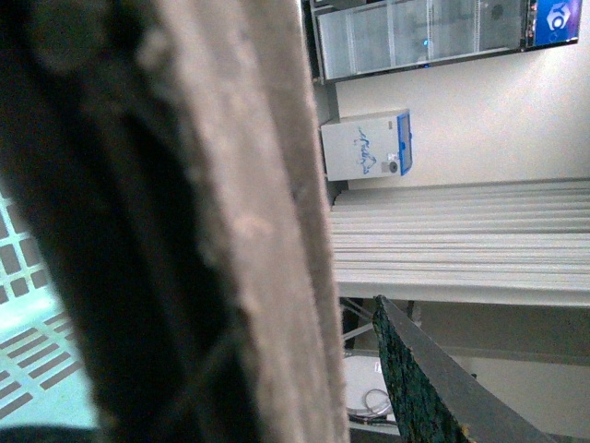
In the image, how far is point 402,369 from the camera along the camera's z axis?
8.1 cm

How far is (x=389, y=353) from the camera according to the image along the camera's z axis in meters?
0.09

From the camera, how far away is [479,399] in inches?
2.44

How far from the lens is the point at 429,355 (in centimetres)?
7.4

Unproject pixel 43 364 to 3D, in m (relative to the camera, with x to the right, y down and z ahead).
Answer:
(-0.176, 0.096, 0.256)

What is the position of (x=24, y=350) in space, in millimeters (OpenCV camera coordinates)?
(-191, 87, 257)

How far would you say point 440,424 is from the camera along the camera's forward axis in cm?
6.3

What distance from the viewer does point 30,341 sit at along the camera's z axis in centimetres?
26.2

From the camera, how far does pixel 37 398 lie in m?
0.24

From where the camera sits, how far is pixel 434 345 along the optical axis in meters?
0.08

